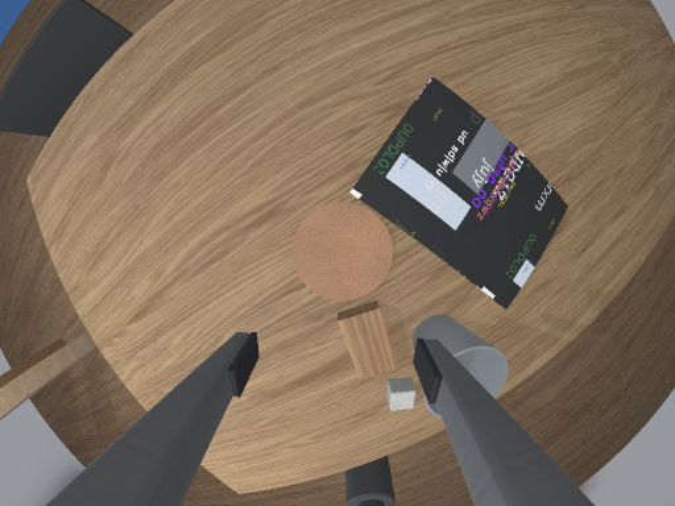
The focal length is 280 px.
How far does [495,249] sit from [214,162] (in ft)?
1.048

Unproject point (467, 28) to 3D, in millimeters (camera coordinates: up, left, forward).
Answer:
(275, -159, 234)

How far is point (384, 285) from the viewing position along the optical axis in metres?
0.293

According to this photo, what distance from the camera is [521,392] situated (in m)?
1.320

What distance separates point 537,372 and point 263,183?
1.847 meters

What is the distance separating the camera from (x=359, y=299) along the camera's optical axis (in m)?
0.297

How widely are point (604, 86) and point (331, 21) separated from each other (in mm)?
430

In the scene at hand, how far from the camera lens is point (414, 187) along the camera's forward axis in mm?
259

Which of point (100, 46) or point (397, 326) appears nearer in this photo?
point (397, 326)

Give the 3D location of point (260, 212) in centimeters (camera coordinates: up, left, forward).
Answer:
(4.2, 8.1, 28.0)

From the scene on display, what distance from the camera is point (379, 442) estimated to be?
1.111 ft

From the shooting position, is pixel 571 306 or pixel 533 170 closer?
pixel 533 170

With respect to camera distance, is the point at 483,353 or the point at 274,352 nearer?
the point at 483,353

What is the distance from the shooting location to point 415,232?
26.7 centimetres

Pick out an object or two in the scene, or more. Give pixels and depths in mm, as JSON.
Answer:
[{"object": "coaster", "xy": [342, 251], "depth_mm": 283}, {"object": "block", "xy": [367, 339], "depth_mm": 280}, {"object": "cup", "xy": [472, 360], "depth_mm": 261}, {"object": "book", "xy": [463, 193], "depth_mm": 259}, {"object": "cube", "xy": [401, 393], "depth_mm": 287}]

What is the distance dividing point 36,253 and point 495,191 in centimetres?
260.5

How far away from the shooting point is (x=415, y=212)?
26.3 centimetres

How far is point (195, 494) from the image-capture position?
1592 millimetres
